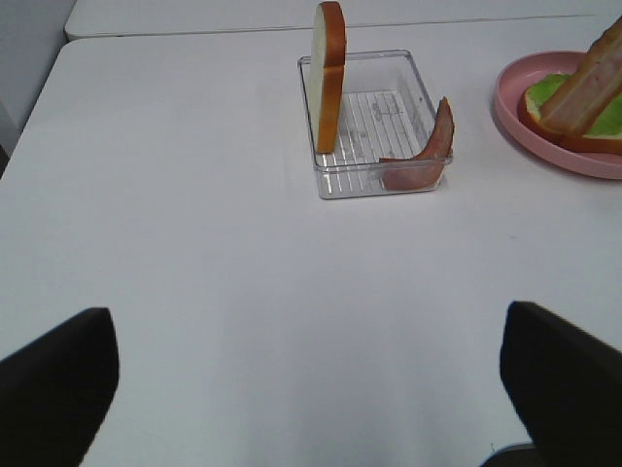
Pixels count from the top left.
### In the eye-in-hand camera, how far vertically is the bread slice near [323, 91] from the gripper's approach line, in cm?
Up 1.6cm

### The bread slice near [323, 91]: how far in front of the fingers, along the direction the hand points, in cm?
Roughly 37.8cm

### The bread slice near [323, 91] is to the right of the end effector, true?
Yes

